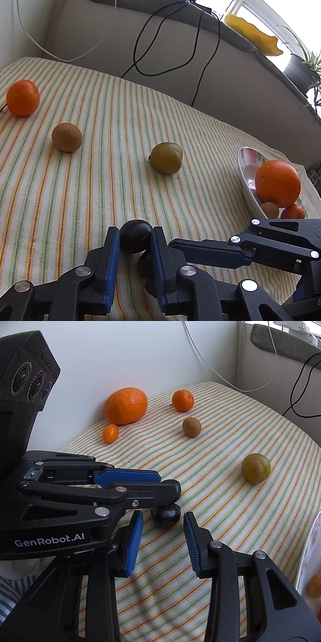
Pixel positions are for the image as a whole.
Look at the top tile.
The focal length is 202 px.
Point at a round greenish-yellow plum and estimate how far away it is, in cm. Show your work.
Pixel: (166, 158)
Edge pixels: (163, 174), (168, 141)
Size in the image = √((168 − 163)² + (174 − 141)²) = 33 px
Physical size ≈ 3.2 cm
Depth = focal length × physical size ÷ size in the image = 202 × 3.2 ÷ 33 = 19.6 cm
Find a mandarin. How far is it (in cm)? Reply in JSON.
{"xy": [22, 98], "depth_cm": 15.6}
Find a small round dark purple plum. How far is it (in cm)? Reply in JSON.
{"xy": [135, 240], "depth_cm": 11.7}
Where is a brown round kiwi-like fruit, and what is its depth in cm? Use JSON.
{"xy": [66, 137], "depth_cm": 15.8}
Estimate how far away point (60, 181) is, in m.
0.147
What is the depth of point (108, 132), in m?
0.205
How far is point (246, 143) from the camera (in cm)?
36.5
